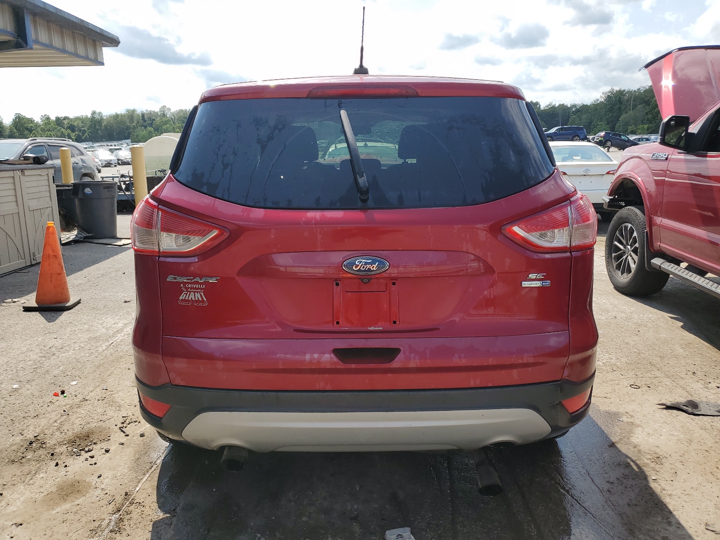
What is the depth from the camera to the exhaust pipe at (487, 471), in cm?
182.7
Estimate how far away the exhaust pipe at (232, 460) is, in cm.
190.3
